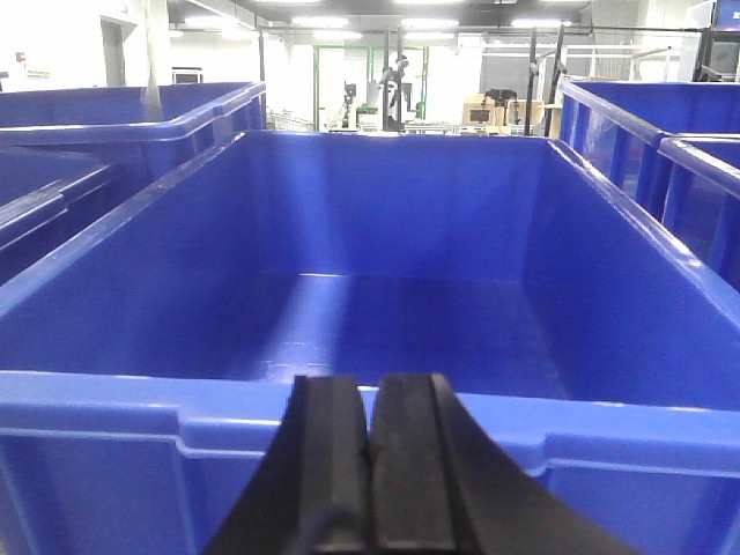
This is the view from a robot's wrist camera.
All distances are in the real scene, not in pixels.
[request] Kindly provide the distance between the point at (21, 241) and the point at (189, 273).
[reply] 0.118 metres.
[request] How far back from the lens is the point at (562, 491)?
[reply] 0.191 metres.
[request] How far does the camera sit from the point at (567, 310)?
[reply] 0.496 metres.
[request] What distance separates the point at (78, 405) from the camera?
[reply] 0.190 metres.
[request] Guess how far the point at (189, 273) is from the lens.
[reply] 0.456 metres.
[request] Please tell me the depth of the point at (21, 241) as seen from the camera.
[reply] 0.374 metres.
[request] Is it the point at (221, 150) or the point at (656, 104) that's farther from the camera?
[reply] The point at (656, 104).
